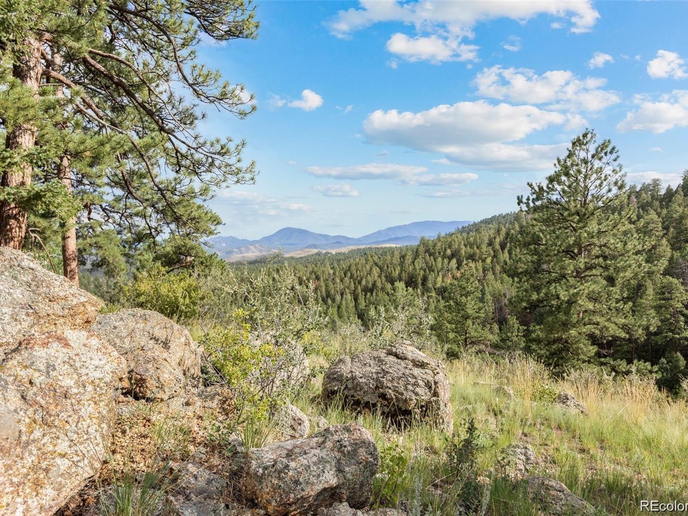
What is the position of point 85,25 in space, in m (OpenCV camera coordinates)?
(-4.25, -3.81, 6.20)

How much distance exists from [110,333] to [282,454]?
268cm

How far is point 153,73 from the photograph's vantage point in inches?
332

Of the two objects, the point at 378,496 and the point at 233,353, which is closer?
the point at 378,496

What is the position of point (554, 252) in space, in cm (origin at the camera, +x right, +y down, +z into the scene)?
(886, -23, 1661)

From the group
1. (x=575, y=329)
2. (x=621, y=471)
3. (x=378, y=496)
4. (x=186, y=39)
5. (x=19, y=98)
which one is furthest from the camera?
(x=575, y=329)

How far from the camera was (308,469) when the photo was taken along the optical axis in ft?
7.64

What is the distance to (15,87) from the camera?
5296mm

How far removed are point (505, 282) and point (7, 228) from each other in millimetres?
81776

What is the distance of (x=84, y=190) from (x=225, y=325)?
4.85 m

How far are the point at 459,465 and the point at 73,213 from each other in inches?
275

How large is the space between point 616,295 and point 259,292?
16.4 m

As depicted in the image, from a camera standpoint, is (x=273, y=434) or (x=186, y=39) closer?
(x=273, y=434)

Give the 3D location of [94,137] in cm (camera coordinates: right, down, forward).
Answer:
(-455, -220, 688)

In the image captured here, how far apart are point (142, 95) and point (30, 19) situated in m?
3.74

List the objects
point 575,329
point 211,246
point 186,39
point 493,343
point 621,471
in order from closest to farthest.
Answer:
point 621,471
point 186,39
point 211,246
point 575,329
point 493,343

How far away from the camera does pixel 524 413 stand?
5432 millimetres

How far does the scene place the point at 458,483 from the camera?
2996mm

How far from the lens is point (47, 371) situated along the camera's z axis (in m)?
2.23

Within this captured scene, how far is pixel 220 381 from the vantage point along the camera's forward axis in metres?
3.98

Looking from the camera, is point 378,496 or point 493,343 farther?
point 493,343

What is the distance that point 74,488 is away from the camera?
203cm

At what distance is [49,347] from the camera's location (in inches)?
92.5
